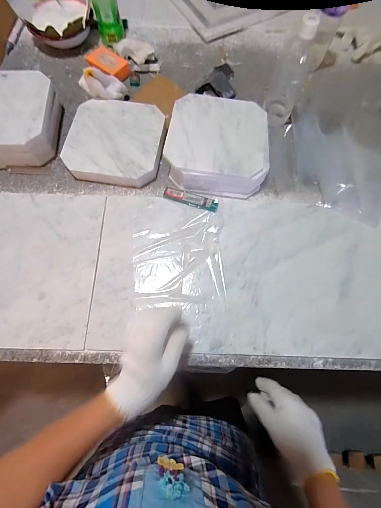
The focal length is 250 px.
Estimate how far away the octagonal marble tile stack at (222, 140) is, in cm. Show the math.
Edges: (163, 148), (269, 148)
Physical size ≈ 23.0 cm
Apparent size = 269 - 163 = 106 px
Distance from the camera = focal length · physical size / apparent size = 250 · 23.0 / 106 = 54.2 cm
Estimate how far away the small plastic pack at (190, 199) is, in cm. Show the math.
Edges: (163, 192), (218, 206)
Physical size ≈ 11.6 cm
Apparent size = √((218 - 163)² + (206 - 192)²) = 57 px
Distance from the camera = focal length · physical size / apparent size = 250 · 11.6 / 57 = 50.9 cm
